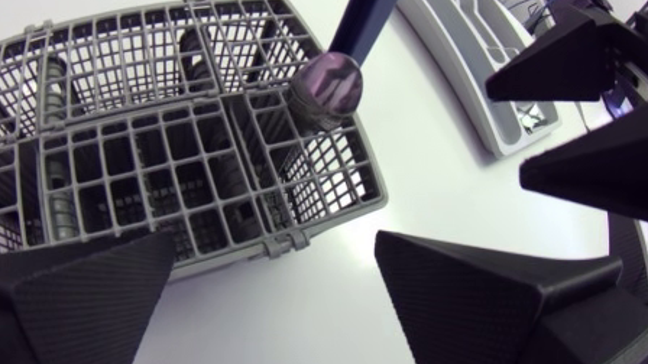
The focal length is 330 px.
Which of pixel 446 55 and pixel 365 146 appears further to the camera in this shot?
pixel 446 55

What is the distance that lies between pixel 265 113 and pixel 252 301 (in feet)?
0.48

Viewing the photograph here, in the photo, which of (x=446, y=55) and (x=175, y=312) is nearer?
(x=175, y=312)

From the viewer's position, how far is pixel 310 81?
14.2 cm

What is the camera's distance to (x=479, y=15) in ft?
1.86

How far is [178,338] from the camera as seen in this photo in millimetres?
199

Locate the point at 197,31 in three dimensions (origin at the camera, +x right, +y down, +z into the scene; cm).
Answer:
(-6.7, -8.2, 15.4)

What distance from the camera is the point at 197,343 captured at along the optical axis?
8.01 inches

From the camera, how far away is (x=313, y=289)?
0.826 ft

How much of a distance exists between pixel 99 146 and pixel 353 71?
0.377 feet

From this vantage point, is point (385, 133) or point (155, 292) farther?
point (385, 133)

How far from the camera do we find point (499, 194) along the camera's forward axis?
38.3cm

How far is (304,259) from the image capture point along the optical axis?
258 mm

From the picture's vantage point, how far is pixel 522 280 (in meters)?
0.05

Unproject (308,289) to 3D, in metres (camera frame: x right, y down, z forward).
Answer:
(-0.010, 0.085, 0.250)

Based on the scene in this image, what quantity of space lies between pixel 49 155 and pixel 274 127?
108 millimetres

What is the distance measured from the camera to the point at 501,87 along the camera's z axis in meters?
0.15

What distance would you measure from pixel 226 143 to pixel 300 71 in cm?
4.9

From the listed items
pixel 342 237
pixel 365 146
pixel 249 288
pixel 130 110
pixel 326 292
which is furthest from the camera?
pixel 342 237

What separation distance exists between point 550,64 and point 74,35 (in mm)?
260

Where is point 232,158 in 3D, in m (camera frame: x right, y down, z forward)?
(-0.041, -0.010, 0.142)

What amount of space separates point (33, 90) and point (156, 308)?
0.23m

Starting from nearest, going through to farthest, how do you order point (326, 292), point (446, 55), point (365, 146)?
point (365, 146) → point (326, 292) → point (446, 55)
